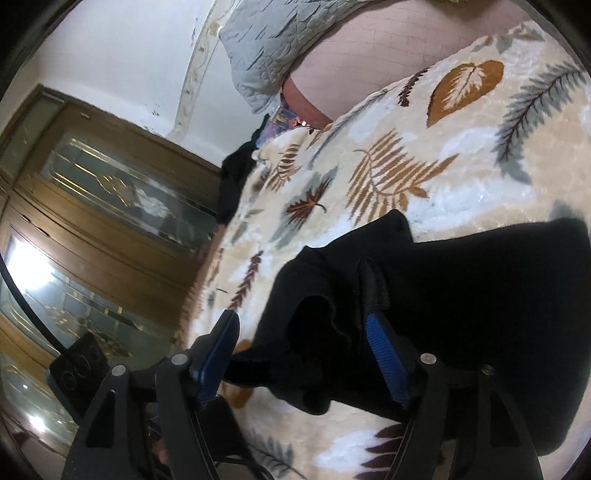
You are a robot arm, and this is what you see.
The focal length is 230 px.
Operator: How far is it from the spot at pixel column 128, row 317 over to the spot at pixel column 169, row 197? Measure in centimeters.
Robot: Just about 71.9 cm.
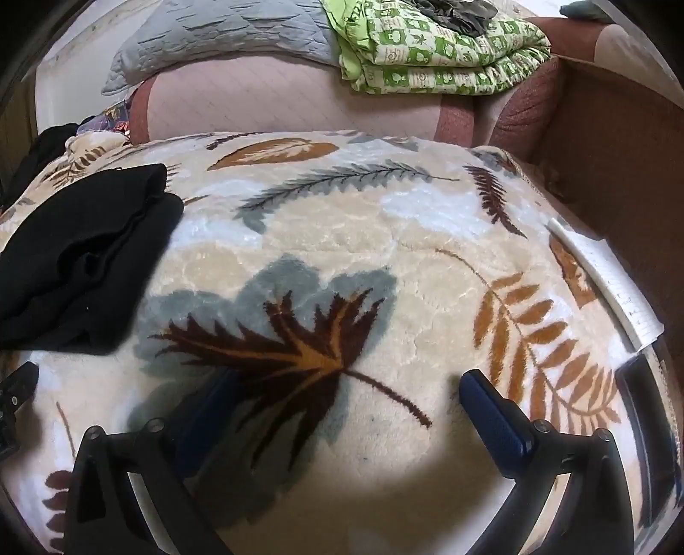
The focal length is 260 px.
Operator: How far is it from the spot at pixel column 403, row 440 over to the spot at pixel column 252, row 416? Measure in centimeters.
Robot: Just about 6.2 cm.
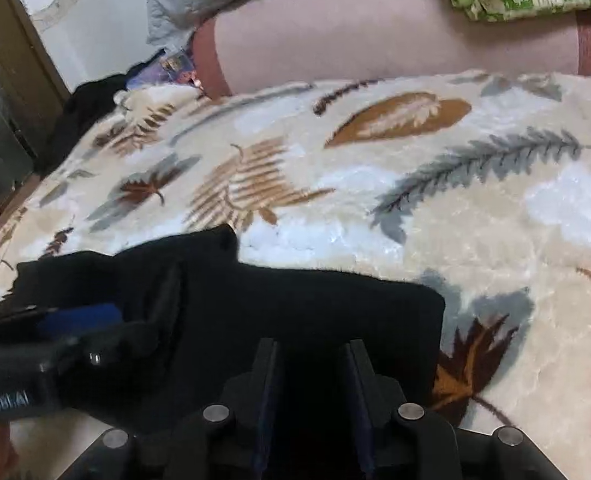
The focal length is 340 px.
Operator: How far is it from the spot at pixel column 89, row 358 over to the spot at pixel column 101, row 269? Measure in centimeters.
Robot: Just about 13.9 cm.
